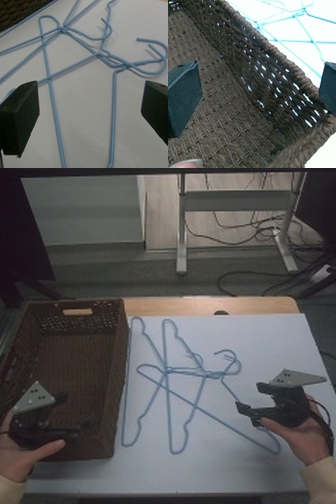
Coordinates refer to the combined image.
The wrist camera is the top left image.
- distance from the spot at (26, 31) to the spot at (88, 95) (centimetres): 21
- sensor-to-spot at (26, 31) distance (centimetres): 32
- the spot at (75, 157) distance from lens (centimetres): 17
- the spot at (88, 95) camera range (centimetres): 22
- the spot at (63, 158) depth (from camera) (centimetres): 17
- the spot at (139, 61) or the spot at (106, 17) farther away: spot at (106, 17)
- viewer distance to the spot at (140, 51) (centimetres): 26
